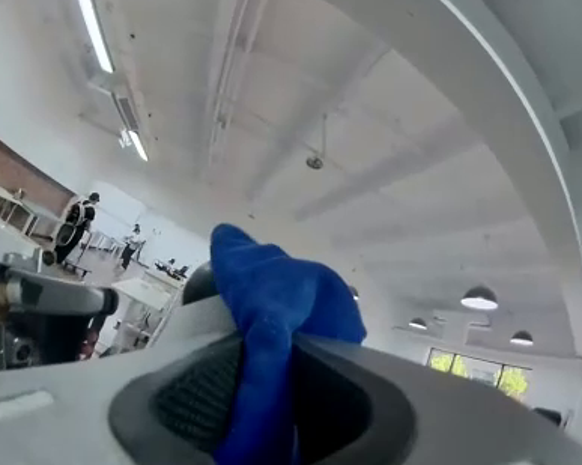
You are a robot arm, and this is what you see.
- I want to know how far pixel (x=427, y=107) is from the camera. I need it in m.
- 2.078 m
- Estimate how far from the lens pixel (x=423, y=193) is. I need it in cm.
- 325.4 cm
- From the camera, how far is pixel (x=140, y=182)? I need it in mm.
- 5381 mm
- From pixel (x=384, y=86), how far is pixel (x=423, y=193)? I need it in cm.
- 182.7 cm
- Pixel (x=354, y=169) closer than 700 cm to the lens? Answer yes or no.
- yes
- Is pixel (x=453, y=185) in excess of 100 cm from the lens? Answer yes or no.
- yes
